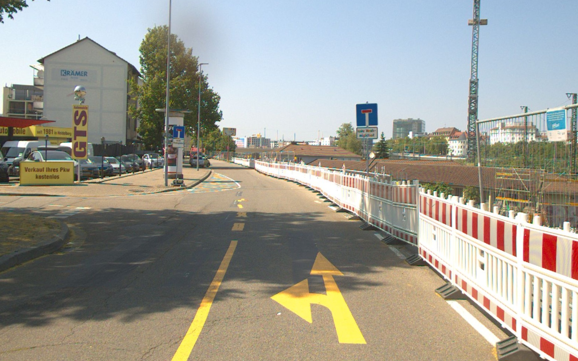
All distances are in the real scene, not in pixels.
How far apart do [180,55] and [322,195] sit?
55.9 metres

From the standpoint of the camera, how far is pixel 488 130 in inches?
317

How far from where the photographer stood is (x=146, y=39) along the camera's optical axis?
7851 centimetres

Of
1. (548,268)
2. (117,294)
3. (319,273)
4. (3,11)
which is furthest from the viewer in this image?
(3,11)

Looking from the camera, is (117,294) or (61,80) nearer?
(117,294)

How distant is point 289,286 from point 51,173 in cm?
2470

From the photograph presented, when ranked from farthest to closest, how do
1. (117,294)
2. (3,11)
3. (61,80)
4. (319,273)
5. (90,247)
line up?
(61,80) → (3,11) → (90,247) → (319,273) → (117,294)

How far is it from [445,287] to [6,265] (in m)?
6.14

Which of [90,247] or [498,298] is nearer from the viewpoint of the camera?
[498,298]

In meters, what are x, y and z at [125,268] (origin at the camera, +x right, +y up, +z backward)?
(-2.36, -1.22, -8.91)

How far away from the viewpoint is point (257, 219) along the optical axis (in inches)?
614

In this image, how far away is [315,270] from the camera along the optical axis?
8.49 m

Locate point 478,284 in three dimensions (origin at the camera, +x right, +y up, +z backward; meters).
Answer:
(1.97, -1.03, -6.31)

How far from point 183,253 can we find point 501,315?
5.98 m

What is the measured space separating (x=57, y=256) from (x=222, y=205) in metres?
10.1

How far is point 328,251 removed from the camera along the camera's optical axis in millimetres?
10377

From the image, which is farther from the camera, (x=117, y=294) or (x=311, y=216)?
(x=311, y=216)

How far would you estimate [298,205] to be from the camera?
65.8ft

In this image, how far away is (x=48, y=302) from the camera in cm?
693

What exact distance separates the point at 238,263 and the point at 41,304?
3087mm

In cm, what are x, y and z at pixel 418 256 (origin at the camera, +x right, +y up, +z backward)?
(198, -112, -935)

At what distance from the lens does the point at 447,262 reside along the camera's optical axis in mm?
7597

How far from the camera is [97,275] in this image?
847cm
